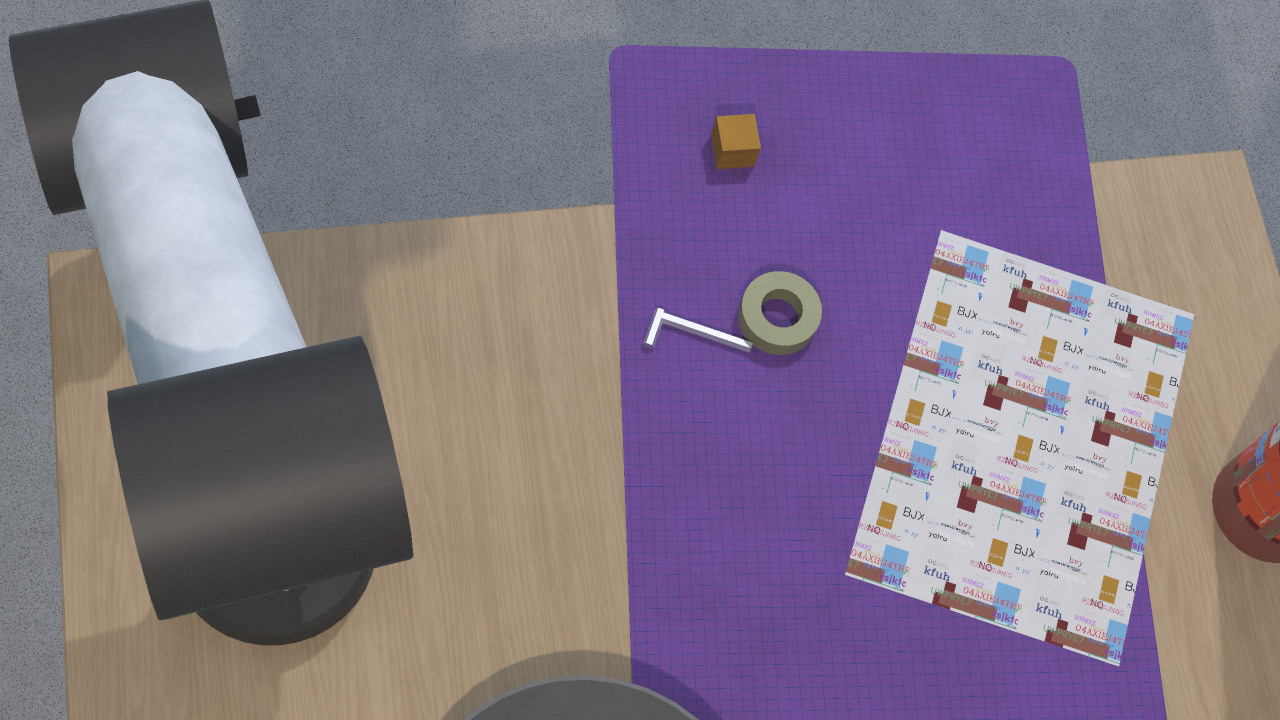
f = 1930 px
Which is the closer of the two, the point at column 146, row 31 or the block at pixel column 735, row 141? the point at column 146, row 31
Which is the closer of the two, the hex key at pixel column 691, row 328 or the point at column 35, row 546? the hex key at pixel column 691, row 328
Which is the closer of the two, the point at column 456, row 50 or the point at column 1258, row 529? the point at column 1258, row 529
How far apart, point to point, are the block at pixel column 735, row 141 and the hex key at pixel column 691, row 328? A rough figure will do. Spell it out. fifteen centimetres
How far off is the point at column 1125, row 361 from whoever took this picture? A rough figure will do. Spell it out. one hundred fifty centimetres
How far off is the point at column 1174, row 306 from whoever took this picture? A rough figure will do. Spell it out. one hundred fifty-two centimetres
